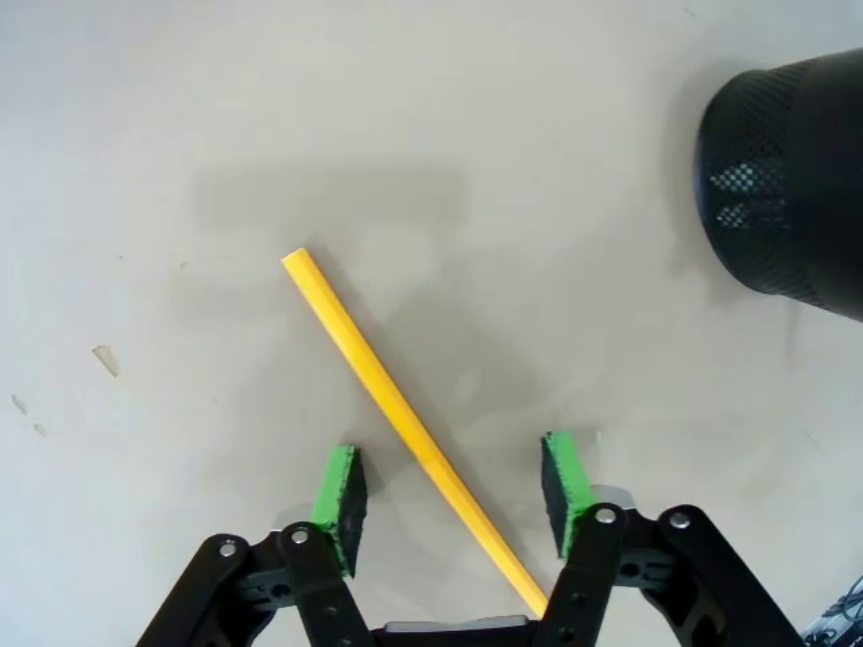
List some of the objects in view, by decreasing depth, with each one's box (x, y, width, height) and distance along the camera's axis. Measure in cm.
yellow pencil: [282, 248, 265, 369], 13.3 cm
black mesh cup: [696, 50, 167, 271], 9.4 cm

